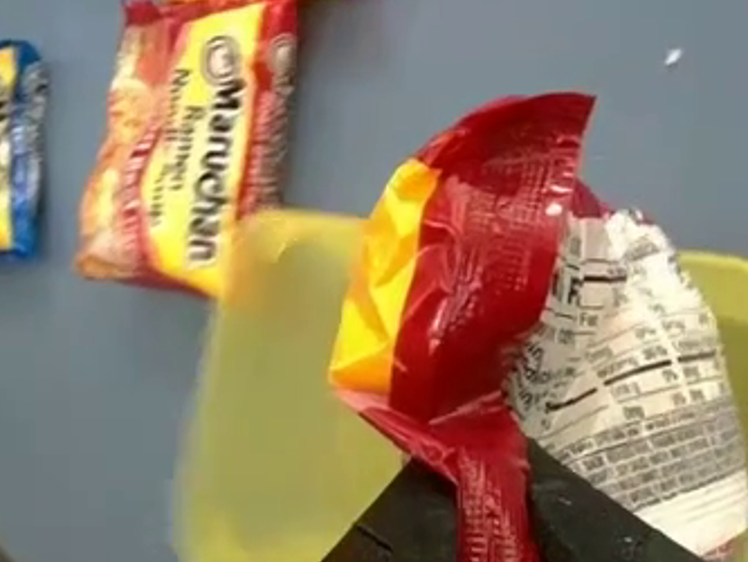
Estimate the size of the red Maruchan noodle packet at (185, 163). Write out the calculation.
Real size ≈ 12.7 cm
Opposite edges: (167, 286), (211, 2)
Size in the image = √((211 - 167)² + (286 - 2)²) = 287 px
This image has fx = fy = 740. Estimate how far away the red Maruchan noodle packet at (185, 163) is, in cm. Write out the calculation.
Distance = focal length × real size / size in the image = 740 × 12.7 / 287 = 32.7 cm
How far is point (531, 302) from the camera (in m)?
0.095
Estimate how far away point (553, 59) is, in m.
0.266
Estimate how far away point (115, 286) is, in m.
0.395
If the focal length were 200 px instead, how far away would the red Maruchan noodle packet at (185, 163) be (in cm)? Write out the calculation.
Distance = focal length × real size / size in the image = 200 × 12.7 / 287 = 8.9 cm
